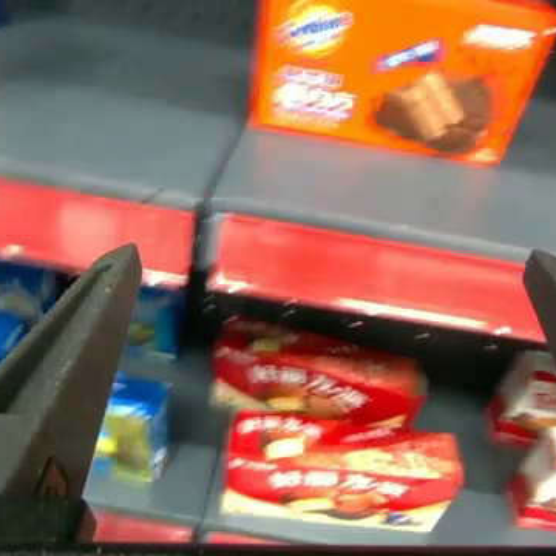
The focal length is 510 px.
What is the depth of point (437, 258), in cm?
28.6
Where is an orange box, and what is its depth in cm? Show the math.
Pixel: (403, 77)
Edge pixels: (256, 55), (534, 85)
Size in pixels = √((534 − 256)² + (85 − 55)²) = 280 px
Real size ≈ 18.2 cm
Distance from the camera = focal length × real size / size in pixels = 510 × 18.2 / 280 = 33.1 cm
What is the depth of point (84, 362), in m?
0.092
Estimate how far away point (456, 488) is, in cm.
51.6
